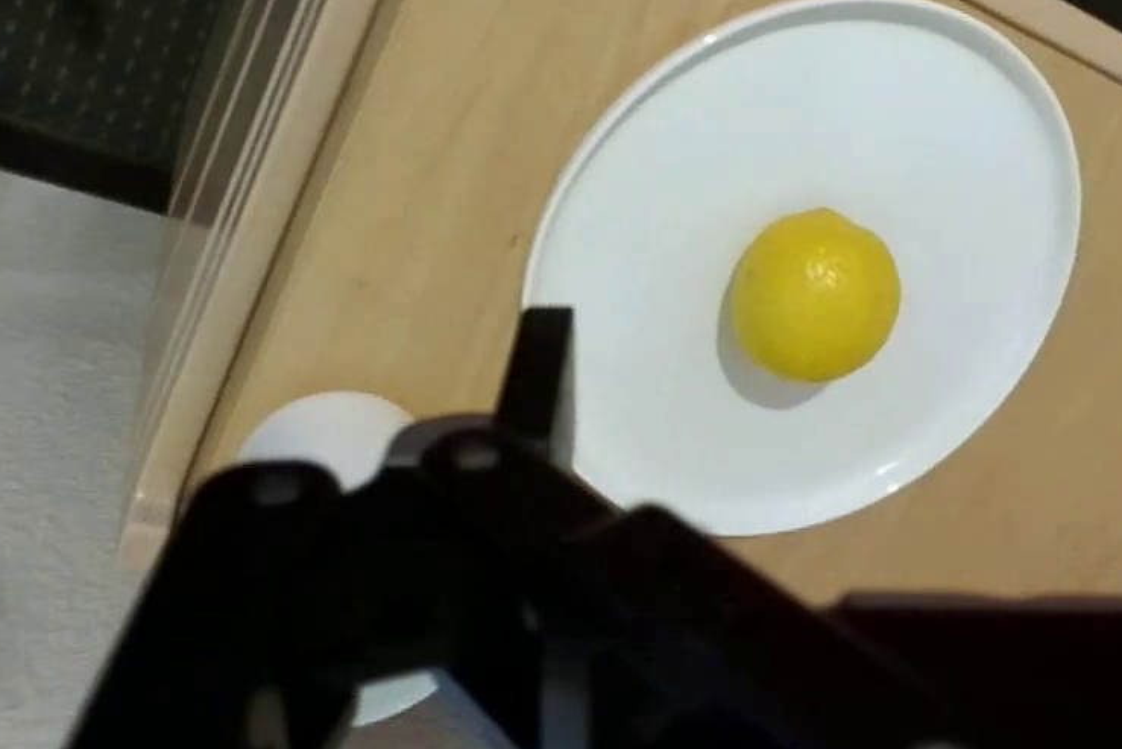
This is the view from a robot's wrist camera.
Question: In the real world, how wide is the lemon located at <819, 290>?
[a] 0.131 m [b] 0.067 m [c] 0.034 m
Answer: b

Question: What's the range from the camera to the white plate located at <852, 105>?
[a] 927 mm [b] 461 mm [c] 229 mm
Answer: b

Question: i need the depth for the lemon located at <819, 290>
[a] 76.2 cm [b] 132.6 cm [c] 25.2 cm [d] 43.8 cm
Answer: d

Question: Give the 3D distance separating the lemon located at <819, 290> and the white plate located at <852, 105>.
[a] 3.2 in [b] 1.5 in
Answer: a

